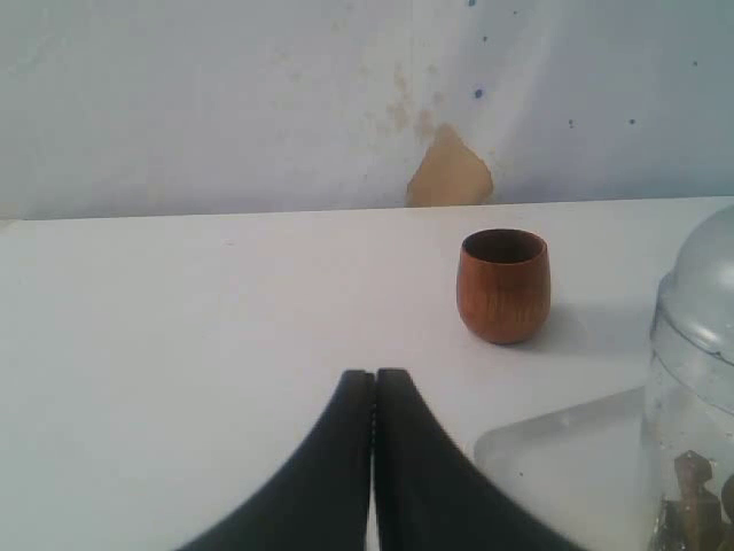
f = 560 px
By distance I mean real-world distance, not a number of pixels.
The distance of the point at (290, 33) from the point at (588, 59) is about 32.1 centimetres.
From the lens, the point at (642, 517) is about 30.4 centimetres away.
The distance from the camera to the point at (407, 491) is 7.4 centimetres.
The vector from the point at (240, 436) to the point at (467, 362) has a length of 17.5 centimetres.
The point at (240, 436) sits 38.8 centimetres from the camera.
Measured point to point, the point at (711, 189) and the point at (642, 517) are 52.3 centimetres apart.
